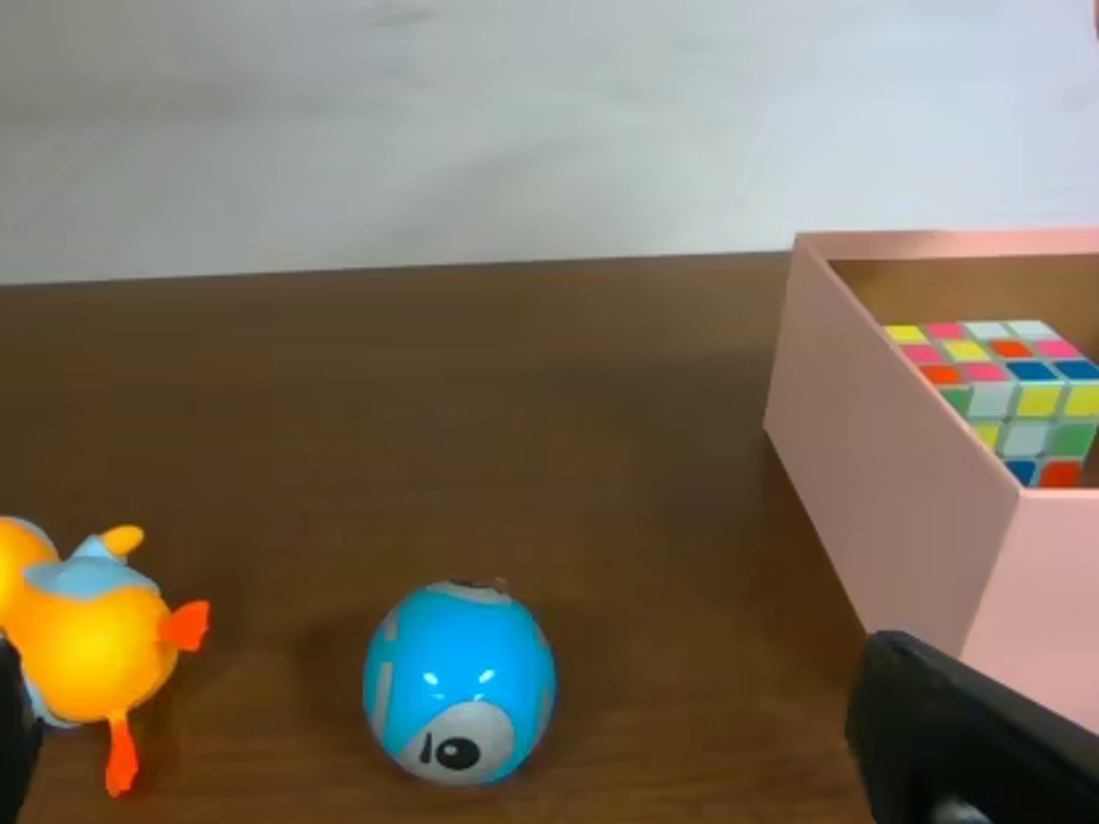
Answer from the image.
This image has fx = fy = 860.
**If the image is covered over from the top downward, is the cube @ (1004, 366) hidden before the orange toy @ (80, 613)?**
yes

**Would the orange toy have to move rightward in the picture to reach its centre?**
yes

**Of two statements, 'the orange toy is left of the centre' and 'the orange toy is right of the centre', which is false, the first or the second?**
the second

**Which arrow key, right or left, moves a cursor on this image from the cube @ (1004, 366) toward the ball?**
left

**From the camera's view, can you rule out the cube @ (1004, 366) being to the right of the ball?**
no

**In a depth map where nearer surfaces are rendered brighter, which of the cube @ (1004, 366) or the ball would appear darker?**
the cube

